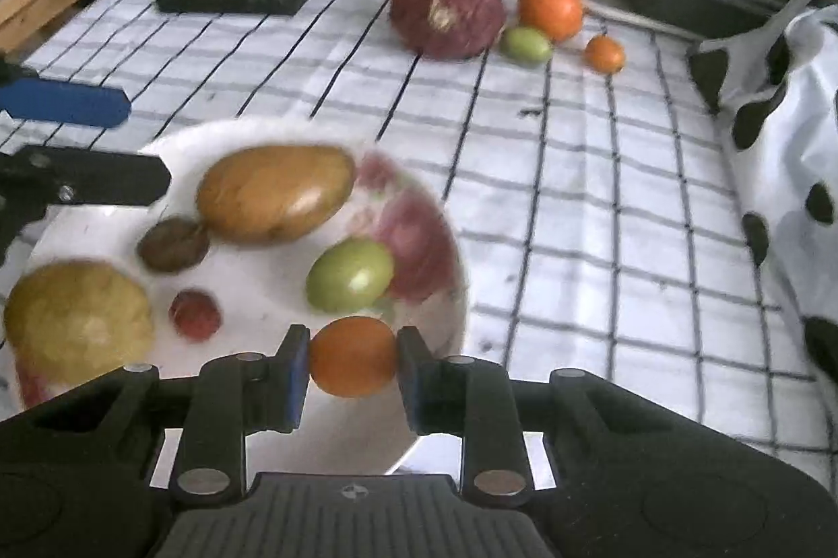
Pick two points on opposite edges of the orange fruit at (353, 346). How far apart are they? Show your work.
True size ≈ 2.2 cm
Endpoints: (353, 316), (353, 398)
Size in pixels = 398 - 316 = 82 px
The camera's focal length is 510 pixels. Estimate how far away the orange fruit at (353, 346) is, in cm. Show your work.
Depth = focal length · true size / size in pixels = 510 · 2.2 / 82 = 13.7 cm
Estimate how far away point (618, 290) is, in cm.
21.4
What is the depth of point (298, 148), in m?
0.229
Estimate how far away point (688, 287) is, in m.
0.211
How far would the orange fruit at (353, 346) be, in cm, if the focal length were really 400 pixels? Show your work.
Depth = focal length · true size / size in pixels = 400 · 2.2 / 82 = 10.7 cm
